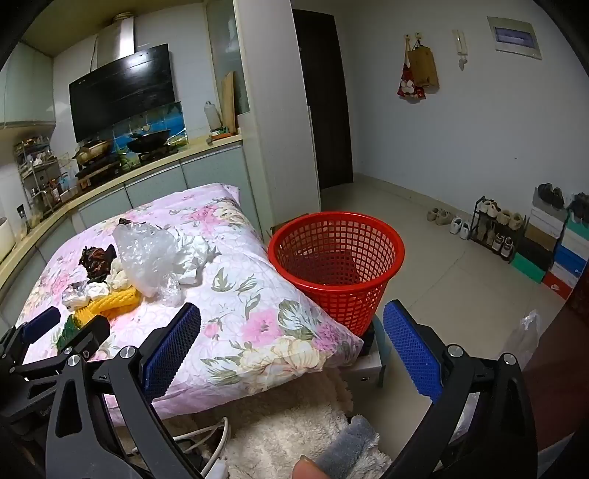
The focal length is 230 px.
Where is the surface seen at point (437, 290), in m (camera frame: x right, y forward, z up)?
(0.767, 1.005, -0.256)

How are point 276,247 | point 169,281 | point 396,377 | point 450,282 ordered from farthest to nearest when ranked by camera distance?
point 450,282
point 396,377
point 276,247
point 169,281

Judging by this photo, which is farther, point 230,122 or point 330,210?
point 330,210

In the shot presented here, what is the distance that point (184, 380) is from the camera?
0.158 meters

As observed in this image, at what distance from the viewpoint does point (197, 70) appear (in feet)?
4.224

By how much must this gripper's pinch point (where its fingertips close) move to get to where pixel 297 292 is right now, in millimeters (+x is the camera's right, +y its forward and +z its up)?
(6, 127, -21)

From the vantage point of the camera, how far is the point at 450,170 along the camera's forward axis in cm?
144.9

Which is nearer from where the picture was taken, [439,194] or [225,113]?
[225,113]

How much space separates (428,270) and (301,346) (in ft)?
4.040

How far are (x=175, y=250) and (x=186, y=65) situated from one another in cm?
181.2

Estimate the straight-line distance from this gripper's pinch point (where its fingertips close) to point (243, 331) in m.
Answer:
0.098

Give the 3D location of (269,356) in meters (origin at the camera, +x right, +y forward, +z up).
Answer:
(-0.019, 0.177, -0.098)

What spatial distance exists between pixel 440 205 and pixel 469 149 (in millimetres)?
583

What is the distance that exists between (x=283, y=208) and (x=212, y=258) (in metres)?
0.985

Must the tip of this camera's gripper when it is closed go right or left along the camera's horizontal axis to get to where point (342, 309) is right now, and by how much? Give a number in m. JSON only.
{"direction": "right", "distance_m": 0.065}

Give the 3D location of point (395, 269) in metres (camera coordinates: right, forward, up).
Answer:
(0.132, 0.269, -0.036)

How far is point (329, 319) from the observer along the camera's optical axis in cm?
23.7

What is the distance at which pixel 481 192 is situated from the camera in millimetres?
1250

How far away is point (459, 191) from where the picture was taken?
4.709 ft

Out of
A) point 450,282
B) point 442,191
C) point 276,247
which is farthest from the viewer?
point 442,191

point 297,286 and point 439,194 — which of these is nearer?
point 297,286

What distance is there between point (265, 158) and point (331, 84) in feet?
5.045

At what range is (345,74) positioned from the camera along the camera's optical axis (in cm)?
188.6

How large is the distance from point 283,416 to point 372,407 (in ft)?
1.983

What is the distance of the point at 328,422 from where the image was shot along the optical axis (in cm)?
21.4

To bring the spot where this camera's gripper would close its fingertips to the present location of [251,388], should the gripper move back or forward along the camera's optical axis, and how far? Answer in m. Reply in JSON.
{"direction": "forward", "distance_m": 0.039}

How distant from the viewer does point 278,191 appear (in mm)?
1204
